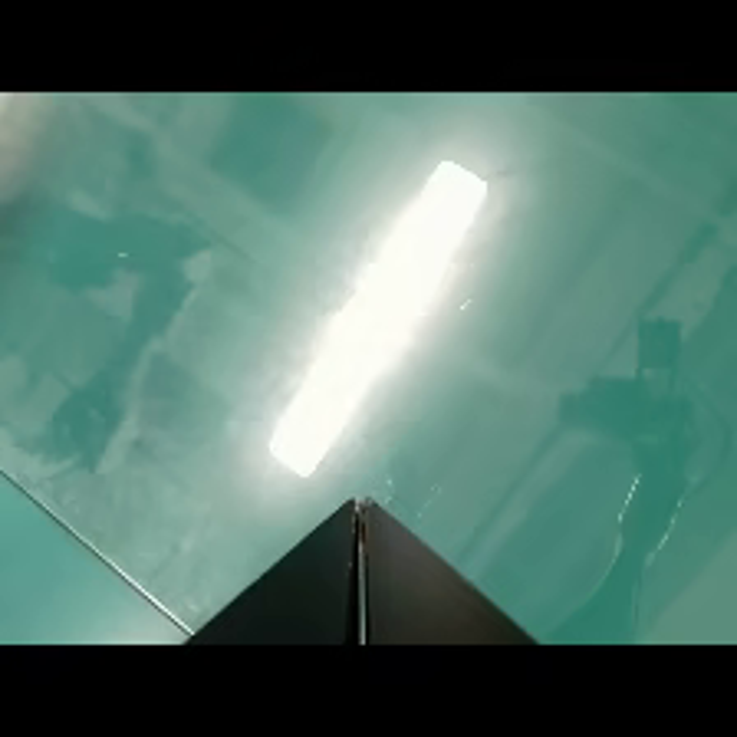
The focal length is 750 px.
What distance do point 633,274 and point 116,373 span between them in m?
0.371

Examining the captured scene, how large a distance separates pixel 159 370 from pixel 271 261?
12.2cm

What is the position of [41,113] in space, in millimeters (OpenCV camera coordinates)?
(-214, -227, 581)

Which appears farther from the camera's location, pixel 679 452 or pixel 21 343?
pixel 21 343

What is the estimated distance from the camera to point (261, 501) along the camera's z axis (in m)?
0.547

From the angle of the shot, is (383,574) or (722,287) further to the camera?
(722,287)

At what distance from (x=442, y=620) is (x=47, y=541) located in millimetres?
573

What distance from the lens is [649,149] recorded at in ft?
1.416

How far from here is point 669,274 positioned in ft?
1.424

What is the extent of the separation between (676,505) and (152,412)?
14.34 inches

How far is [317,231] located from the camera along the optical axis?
1.671 ft

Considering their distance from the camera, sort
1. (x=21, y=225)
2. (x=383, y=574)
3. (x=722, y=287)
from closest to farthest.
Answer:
(x=383, y=574) < (x=722, y=287) < (x=21, y=225)

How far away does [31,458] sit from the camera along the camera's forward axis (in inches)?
24.44

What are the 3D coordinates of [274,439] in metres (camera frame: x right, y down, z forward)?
(-0.032, 0.021, 0.538)

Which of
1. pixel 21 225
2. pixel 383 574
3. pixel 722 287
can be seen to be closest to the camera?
pixel 383 574

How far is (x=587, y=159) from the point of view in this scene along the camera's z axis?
0.444m

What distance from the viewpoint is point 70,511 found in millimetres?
612

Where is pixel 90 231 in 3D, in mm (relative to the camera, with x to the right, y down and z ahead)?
(-175, -136, 576)

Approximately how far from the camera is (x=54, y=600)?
0.625m

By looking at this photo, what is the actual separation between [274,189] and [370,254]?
0.273 feet

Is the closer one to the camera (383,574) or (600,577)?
(383,574)

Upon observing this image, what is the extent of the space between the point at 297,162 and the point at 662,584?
0.354 metres

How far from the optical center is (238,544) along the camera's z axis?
558 mm
